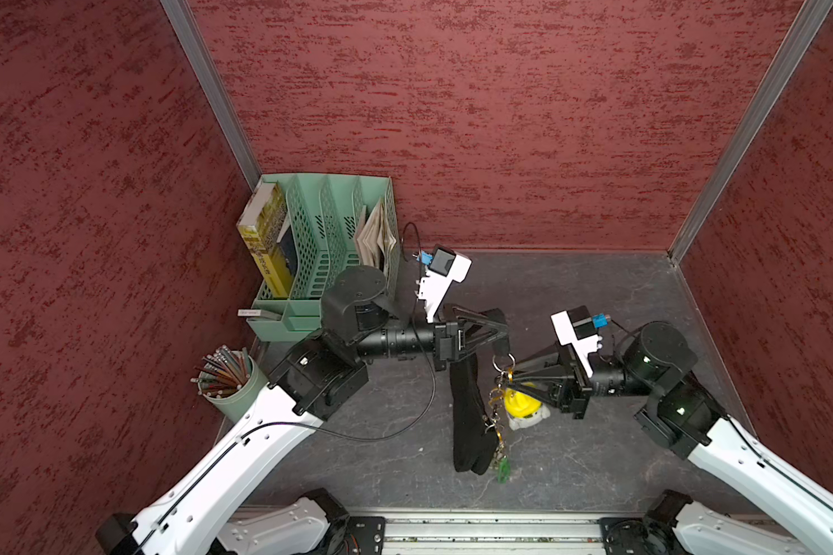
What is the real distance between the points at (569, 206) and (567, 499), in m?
0.739
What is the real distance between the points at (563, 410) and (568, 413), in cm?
0.9
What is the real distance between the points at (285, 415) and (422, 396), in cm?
53.7
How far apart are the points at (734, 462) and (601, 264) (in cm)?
80.3
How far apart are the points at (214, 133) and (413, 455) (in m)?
0.836
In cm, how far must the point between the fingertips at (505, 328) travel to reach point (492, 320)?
2.3
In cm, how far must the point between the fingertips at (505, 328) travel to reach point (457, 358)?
7.7
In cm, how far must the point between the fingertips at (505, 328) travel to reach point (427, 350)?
10.9
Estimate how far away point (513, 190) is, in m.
1.100
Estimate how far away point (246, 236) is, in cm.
92.3
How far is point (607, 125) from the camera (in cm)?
95.1
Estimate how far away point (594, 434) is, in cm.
88.8
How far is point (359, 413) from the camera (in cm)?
91.9
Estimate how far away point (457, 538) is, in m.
0.772
